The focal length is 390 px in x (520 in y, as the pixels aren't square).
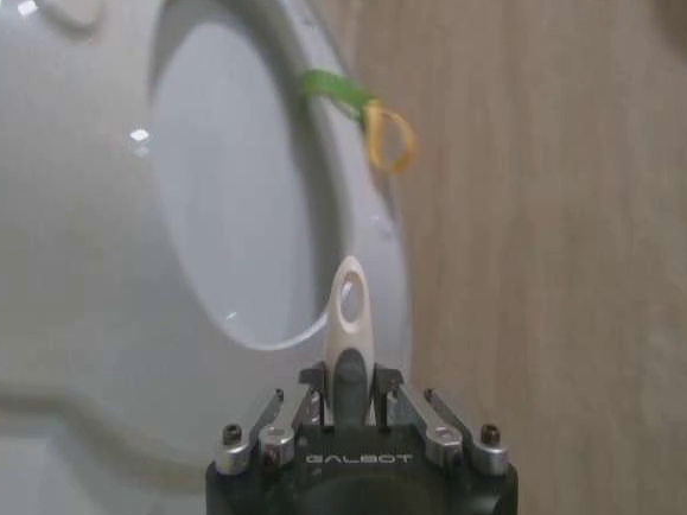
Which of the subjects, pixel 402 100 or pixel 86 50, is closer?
pixel 86 50

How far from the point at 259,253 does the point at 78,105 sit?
0.196 m

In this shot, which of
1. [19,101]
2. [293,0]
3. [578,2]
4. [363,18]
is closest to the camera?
[19,101]

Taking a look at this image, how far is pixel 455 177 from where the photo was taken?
76.0cm

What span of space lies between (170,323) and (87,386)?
0.050 meters

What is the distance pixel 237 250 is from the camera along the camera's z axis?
1.201ft

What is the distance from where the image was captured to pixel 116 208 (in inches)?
8.59

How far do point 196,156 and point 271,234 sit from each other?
93 mm

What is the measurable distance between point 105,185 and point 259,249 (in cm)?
18.0

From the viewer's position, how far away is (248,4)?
0.425m

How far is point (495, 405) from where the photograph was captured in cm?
63.3

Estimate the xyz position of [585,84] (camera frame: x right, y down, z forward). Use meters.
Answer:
(0.400, -0.214, 0.642)

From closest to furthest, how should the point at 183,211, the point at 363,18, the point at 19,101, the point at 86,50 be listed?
the point at 19,101 → the point at 86,50 → the point at 183,211 → the point at 363,18

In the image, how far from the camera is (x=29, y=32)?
19.6 centimetres

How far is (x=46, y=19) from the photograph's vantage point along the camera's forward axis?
0.204 metres

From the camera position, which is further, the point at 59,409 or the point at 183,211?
the point at 183,211

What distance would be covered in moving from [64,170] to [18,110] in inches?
1.09

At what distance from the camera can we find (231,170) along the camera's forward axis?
377 millimetres

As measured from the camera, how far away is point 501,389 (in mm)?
630

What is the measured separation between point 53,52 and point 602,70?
73.2 centimetres

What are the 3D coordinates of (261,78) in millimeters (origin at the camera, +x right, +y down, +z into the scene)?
(-91, -149, 427)

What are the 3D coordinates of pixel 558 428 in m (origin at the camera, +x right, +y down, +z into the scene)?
(0.317, 0.190, 0.570)

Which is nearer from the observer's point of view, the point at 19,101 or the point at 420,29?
the point at 19,101
